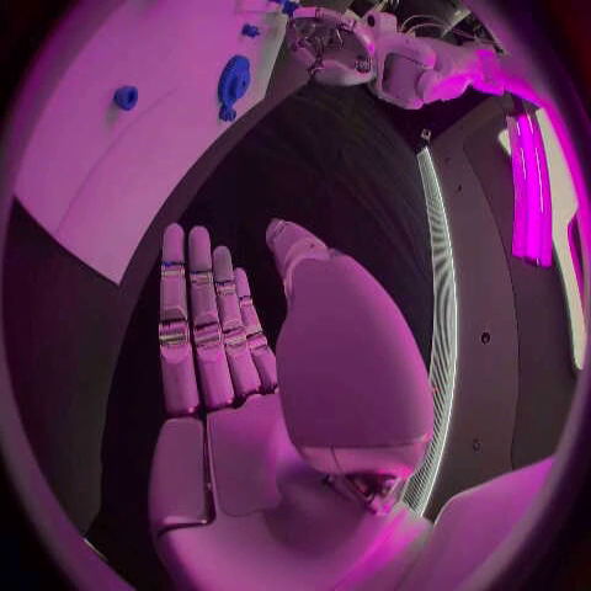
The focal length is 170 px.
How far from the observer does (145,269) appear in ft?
0.649

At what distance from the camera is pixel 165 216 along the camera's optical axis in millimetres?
195

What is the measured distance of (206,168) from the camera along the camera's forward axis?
24.3 cm

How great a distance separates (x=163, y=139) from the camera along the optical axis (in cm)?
11.1

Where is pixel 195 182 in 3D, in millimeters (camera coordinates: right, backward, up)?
(-166, -235, 156)

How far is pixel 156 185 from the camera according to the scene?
0.461ft

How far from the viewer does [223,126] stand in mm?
206

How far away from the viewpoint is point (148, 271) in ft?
0.684

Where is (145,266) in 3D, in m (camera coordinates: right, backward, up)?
(-0.222, -0.195, 0.035)

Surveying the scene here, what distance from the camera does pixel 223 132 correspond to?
21.9cm

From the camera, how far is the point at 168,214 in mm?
200

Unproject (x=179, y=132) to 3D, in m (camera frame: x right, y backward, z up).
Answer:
(-0.127, -0.128, 0.148)
